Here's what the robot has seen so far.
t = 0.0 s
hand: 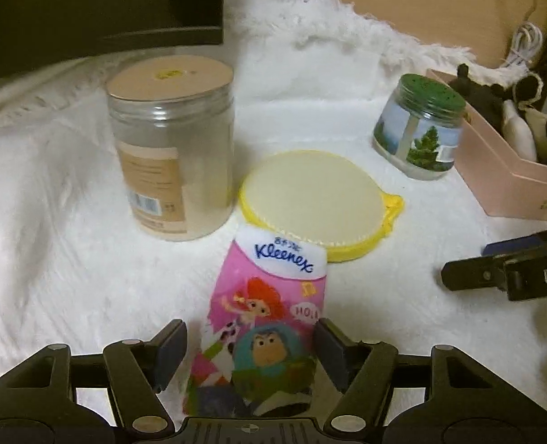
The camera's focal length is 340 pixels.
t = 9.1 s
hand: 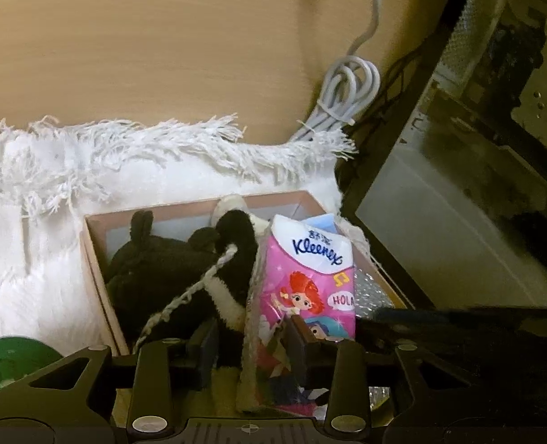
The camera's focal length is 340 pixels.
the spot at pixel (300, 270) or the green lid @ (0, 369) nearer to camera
The green lid @ (0, 369)
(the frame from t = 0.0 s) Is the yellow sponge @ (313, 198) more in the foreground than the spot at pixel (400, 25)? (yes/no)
Yes
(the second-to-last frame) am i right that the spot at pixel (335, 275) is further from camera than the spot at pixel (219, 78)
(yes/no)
Yes
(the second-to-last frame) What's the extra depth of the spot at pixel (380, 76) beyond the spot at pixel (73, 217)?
Roughly 17.3 centimetres
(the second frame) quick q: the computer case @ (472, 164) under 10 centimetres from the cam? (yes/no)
No
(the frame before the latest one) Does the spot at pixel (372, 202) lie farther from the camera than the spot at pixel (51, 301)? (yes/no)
Yes
